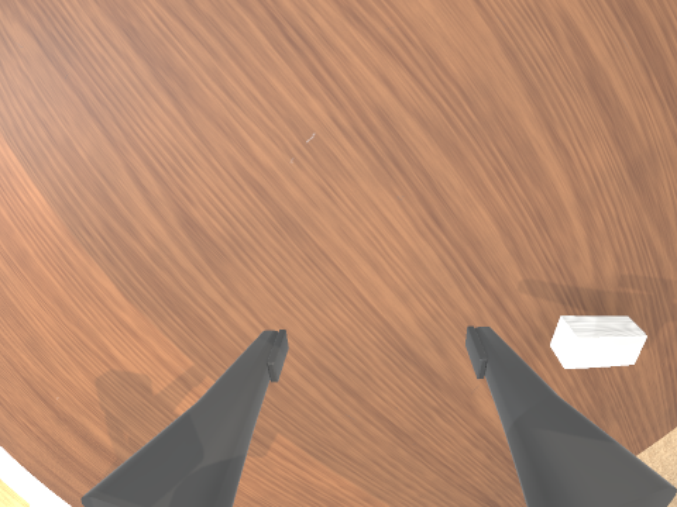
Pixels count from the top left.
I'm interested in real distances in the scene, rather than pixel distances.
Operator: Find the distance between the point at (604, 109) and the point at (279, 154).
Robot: 19.2 cm
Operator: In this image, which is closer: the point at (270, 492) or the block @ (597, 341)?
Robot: The block @ (597, 341)
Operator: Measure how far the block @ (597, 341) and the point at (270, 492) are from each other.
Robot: 33.1 cm
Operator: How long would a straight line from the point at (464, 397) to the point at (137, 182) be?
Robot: 27.3 cm
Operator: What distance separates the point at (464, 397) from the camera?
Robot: 26.2 cm
